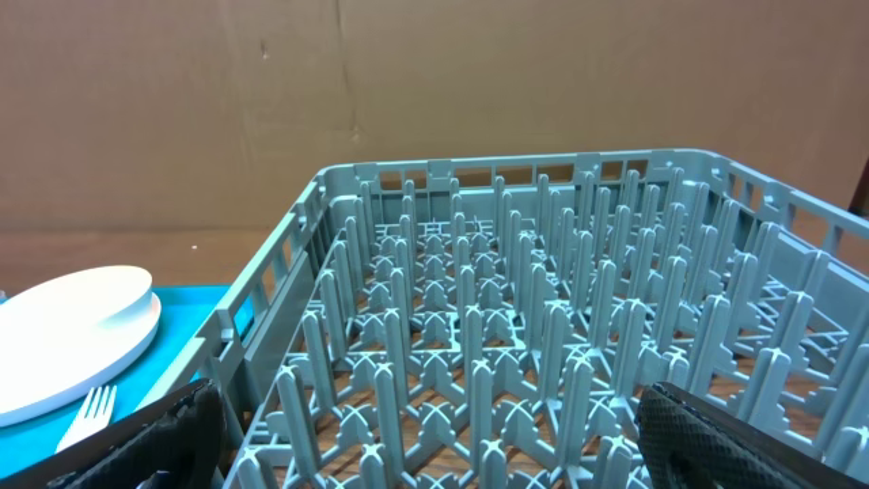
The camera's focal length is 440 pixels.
The forward offset of the fork located at [91, 420] from the gripper's fingertips along the approach axis is 0.163m.
On the wrist cam picture, the fork located at [91, 420] is away from where the fingers aim, vertically, by 0.180m down.
In the photo, the fork located at [91, 420] is found to the left of the gripper.
